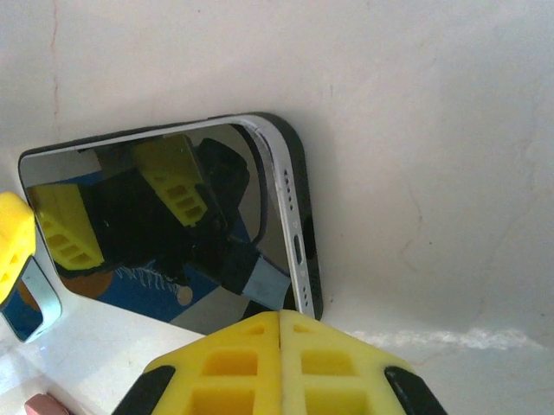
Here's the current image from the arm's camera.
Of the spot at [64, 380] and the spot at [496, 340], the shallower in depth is the spot at [496, 340].
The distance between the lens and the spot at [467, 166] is 8 centimetres.
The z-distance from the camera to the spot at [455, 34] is 7 centimetres.
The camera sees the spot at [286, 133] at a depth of 9 centimetres.
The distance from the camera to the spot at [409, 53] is 8 centimetres.
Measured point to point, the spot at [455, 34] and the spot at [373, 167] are 3 centimetres apart.
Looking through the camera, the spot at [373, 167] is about 9 centimetres away.
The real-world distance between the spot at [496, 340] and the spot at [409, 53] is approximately 7 centimetres.
